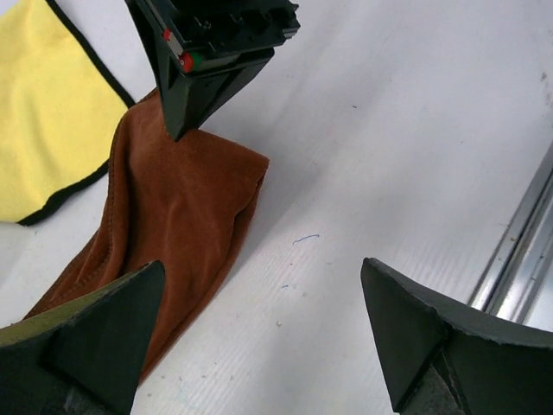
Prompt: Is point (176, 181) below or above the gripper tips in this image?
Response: above

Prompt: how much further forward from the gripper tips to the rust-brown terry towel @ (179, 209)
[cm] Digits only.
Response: 11.5

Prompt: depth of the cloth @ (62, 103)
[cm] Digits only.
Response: 38.0

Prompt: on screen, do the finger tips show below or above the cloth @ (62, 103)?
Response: below

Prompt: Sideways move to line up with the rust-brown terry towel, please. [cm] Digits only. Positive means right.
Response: -8.0

